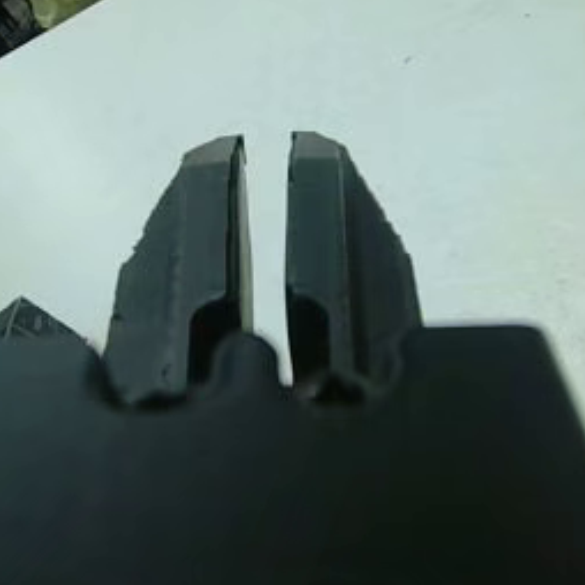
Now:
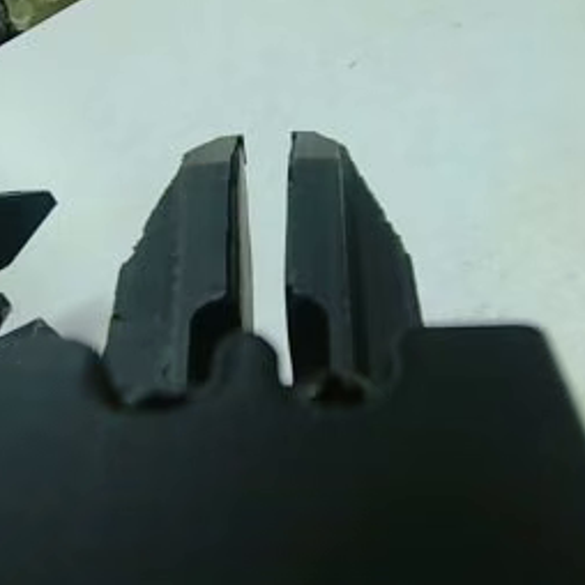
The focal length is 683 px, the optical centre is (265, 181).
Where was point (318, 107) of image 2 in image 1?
[355, 109]
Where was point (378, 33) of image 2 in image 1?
[417, 31]
